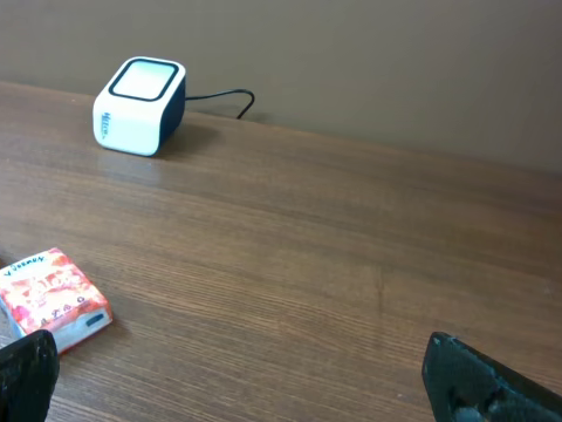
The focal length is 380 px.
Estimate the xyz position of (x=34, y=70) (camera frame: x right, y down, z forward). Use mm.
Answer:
(-423, -241, 607)

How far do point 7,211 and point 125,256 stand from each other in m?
0.136

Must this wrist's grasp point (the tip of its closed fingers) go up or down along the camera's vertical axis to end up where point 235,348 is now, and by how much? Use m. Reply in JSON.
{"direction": "down", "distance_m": 0.061}

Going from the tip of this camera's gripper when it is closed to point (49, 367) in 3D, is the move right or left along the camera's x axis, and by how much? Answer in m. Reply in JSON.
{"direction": "left", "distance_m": 0.046}

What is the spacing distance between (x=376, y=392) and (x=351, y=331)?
0.158ft

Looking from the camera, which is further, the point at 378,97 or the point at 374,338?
the point at 378,97

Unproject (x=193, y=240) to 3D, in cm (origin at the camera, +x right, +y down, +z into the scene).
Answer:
(-8.2, 2.8, 34.9)

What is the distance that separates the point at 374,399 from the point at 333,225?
0.185m

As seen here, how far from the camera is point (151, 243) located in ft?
1.103

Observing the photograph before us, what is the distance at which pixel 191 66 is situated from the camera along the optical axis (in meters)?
0.573

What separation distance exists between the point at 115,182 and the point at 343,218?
0.254 meters

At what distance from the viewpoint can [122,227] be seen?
346mm

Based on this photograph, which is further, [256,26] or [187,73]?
[187,73]

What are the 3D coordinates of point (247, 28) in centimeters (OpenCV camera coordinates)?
(-4.8, -25.9, 53.5)

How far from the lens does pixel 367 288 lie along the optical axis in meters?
0.333

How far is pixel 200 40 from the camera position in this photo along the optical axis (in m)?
0.551

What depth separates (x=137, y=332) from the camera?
0.259 m

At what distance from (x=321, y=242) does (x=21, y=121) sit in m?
0.448

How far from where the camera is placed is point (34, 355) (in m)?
0.079

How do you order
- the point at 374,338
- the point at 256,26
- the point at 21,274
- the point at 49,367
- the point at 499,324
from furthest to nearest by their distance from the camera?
the point at 256,26, the point at 499,324, the point at 374,338, the point at 21,274, the point at 49,367

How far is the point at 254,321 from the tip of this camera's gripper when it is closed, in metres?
0.197

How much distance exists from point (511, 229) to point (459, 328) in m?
0.191

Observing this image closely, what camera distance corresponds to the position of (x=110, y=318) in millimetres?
254

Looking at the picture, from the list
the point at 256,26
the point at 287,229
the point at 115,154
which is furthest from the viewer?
the point at 256,26

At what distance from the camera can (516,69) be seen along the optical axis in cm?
52.7

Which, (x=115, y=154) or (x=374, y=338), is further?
(x=115, y=154)

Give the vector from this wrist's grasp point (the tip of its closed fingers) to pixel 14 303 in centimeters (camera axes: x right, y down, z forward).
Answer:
(-16.0, 2.4, 13.1)
